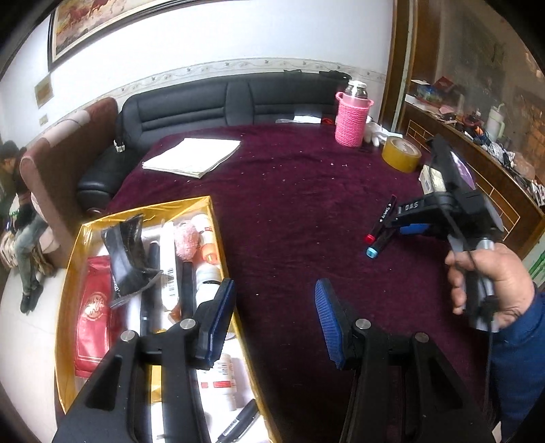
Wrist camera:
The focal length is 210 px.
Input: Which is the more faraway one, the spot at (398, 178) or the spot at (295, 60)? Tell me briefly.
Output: The spot at (295, 60), it's more distant.
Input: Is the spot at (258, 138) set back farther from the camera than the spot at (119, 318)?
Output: yep
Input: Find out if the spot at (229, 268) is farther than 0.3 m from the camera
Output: nope
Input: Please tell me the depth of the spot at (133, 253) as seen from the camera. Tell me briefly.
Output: The spot at (133, 253) sits about 0.212 m away.
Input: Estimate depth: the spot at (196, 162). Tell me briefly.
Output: 0.418 m from the camera.
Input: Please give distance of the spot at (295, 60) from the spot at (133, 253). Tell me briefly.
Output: The distance is about 1.716 m.
